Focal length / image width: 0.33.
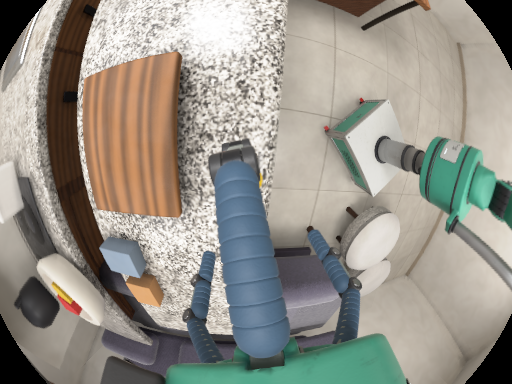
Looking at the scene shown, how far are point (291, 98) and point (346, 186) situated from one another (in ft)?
2.884

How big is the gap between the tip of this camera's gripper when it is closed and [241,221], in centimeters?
13.0

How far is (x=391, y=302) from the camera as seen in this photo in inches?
73.64

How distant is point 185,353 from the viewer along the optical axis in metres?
0.830

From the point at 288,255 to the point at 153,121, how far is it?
1.501 m

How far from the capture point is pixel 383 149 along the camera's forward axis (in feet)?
2.788

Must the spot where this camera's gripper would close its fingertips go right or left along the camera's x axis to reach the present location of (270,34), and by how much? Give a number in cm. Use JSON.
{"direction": "right", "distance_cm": 2.4}

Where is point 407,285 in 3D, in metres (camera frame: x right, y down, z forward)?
(3.076, 1.899, 2.110)

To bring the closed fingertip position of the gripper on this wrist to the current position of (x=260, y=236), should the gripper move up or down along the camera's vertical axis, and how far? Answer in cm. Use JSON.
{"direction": "up", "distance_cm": 1.8}

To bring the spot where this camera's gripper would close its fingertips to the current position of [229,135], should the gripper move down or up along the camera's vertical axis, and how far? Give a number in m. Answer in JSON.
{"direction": "up", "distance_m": 0.118}

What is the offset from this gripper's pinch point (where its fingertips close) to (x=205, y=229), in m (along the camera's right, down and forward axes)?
(-0.099, 0.044, 0.147)

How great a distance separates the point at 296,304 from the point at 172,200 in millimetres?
955

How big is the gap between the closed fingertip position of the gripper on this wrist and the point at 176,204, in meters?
0.147

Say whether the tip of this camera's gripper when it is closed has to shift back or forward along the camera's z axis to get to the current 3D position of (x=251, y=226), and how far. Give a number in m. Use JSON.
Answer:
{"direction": "back", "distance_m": 0.129}

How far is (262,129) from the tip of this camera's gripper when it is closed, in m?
0.153

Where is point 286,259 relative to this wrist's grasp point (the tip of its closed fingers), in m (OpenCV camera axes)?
(0.204, 0.422, 0.896)

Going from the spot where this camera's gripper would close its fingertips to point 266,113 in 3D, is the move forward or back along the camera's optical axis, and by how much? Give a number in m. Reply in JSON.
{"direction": "forward", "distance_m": 0.073}

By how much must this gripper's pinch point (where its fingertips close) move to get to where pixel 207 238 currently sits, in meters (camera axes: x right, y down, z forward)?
(-0.098, 0.065, 0.156)

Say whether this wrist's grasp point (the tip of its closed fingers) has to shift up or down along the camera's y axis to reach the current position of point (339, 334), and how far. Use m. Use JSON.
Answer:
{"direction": "down", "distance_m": 0.058}

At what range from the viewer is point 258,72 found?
0.219m
